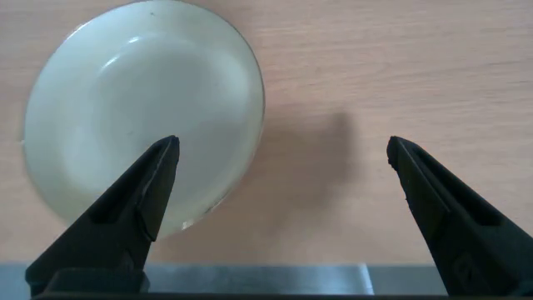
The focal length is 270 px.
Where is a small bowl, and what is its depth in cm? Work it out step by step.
Position in the image: (141, 117)
Opposite edges: (28, 101), (261, 131)
Size in the image = √((261 − 28)² + (131 − 101)²) = 235 px
Actual size ≈ 15.6 cm
Distance from the camera = focal length × actual size ÷ size in the image = 270 × 15.6 ÷ 235 = 17.9 cm
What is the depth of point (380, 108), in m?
0.177
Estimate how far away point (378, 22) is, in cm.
19.5
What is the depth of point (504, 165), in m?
0.163
